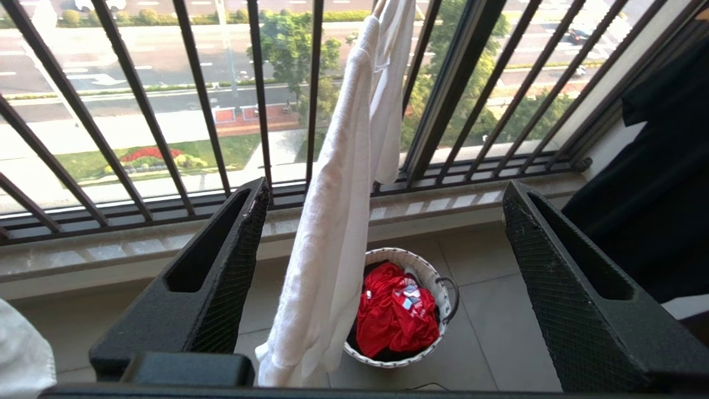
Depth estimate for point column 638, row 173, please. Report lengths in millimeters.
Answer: ~779 millimeters
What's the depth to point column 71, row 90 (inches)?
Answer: ~32.0 inches
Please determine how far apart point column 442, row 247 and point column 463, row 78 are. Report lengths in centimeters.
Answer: ~78.5 centimeters
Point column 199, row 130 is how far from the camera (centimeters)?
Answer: ~99.2 centimeters
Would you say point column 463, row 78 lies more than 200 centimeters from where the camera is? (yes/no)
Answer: No
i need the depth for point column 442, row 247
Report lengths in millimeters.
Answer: ~1574 millimeters
